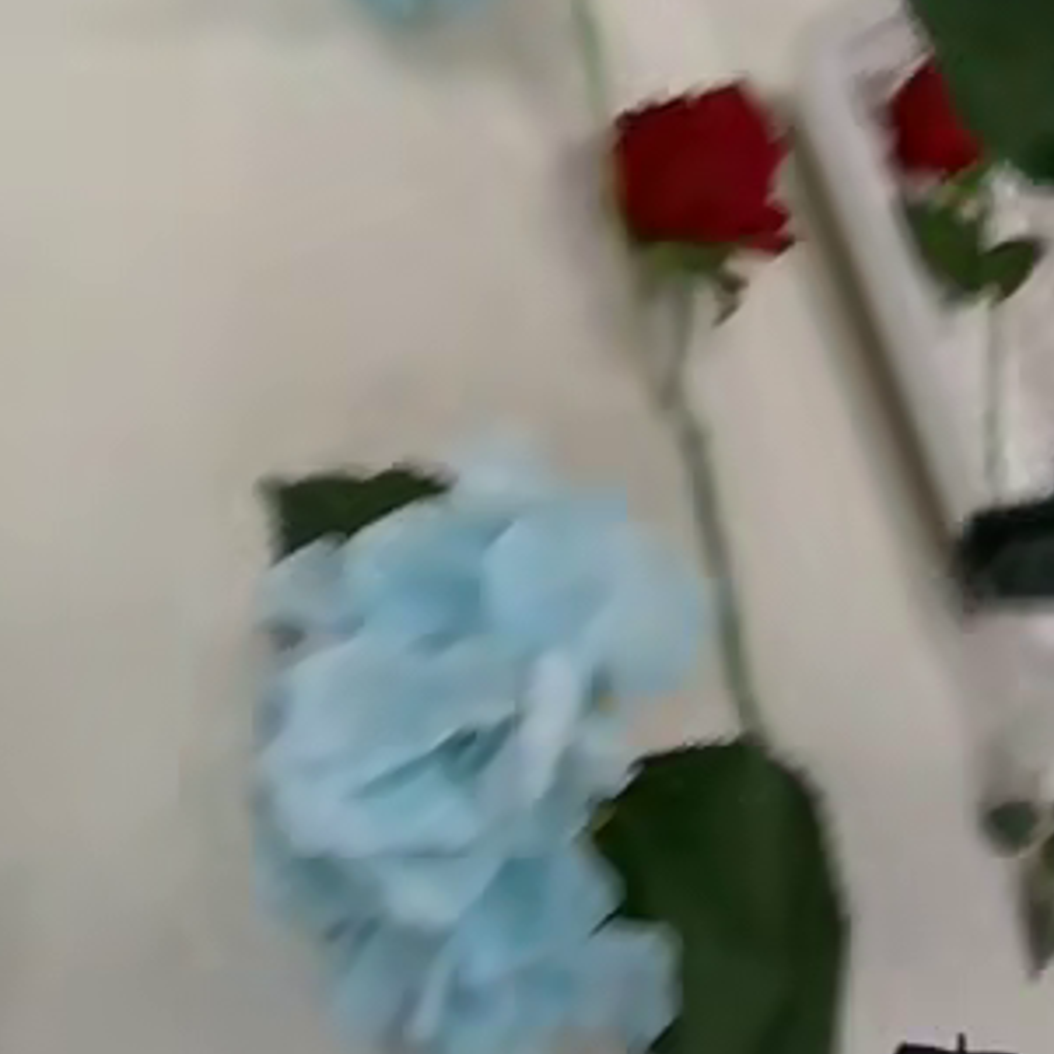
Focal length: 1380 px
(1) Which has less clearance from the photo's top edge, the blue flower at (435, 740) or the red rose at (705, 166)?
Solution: The red rose.
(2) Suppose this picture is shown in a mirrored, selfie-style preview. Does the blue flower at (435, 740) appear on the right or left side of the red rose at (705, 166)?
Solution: Right.
